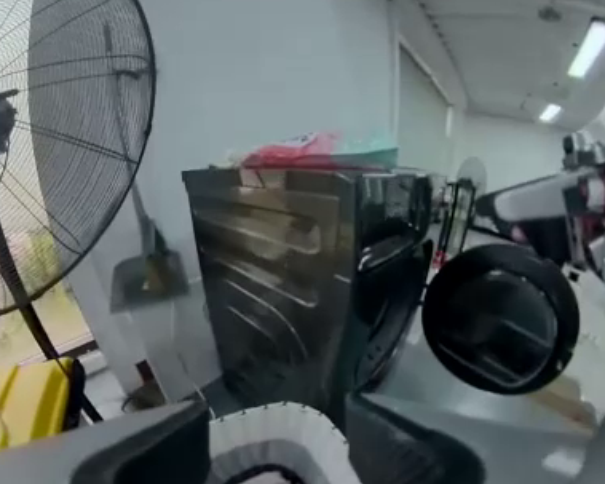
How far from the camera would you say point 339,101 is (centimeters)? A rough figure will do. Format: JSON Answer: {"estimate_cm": 142}
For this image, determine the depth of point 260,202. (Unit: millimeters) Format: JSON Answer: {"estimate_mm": 405}
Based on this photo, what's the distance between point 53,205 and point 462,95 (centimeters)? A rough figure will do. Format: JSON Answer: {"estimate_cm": 588}
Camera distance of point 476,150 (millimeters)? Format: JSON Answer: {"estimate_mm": 4629}
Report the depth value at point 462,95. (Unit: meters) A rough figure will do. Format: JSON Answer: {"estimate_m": 4.03}
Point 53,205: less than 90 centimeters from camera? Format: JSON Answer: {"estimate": true}
